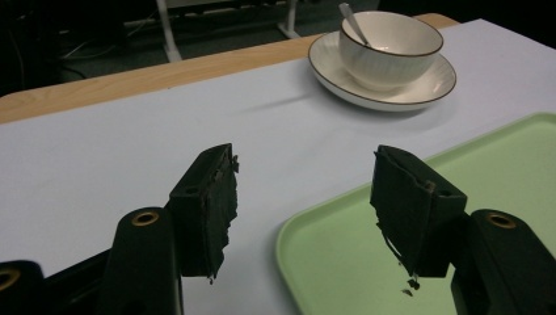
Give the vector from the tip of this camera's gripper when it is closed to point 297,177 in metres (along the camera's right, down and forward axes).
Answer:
(0.008, 0.011, 0.149)

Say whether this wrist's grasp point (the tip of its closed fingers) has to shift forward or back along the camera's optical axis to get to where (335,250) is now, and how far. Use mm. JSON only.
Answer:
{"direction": "forward", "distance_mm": 99}

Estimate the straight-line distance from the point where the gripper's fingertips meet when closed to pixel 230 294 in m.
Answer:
0.123

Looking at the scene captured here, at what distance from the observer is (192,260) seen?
77 millimetres

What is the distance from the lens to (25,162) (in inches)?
10.28

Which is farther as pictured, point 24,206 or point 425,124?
point 425,124

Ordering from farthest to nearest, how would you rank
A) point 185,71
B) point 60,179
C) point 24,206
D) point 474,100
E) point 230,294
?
1. point 185,71
2. point 474,100
3. point 60,179
4. point 24,206
5. point 230,294

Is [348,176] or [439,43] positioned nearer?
[348,176]

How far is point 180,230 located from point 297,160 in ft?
0.686

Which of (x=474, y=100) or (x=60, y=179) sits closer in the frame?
(x=60, y=179)

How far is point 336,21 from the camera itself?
2103 mm

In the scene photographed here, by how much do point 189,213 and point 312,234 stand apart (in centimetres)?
16.2

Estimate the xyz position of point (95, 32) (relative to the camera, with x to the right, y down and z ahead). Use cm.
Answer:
(-104.0, -71.3, 160.3)

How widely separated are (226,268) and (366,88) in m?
0.263

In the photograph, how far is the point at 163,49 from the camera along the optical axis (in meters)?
1.693

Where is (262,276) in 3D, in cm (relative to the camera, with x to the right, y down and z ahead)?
(-1.1, 8.4, 20.1)

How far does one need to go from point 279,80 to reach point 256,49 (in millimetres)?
131

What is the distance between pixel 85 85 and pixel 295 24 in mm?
1915

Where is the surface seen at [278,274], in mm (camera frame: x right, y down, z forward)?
(0, 83, 202)

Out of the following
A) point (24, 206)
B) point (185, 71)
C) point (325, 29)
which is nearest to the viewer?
point (24, 206)

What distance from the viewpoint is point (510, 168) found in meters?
0.280

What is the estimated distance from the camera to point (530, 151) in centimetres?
29.8

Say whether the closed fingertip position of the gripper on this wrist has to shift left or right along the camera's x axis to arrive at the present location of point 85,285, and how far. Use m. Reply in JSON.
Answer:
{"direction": "left", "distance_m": 0.054}

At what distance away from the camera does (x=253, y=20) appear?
2034 millimetres

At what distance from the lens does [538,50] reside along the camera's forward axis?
1.553 ft

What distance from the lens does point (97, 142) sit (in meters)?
0.282

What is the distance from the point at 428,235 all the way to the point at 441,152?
23.0cm
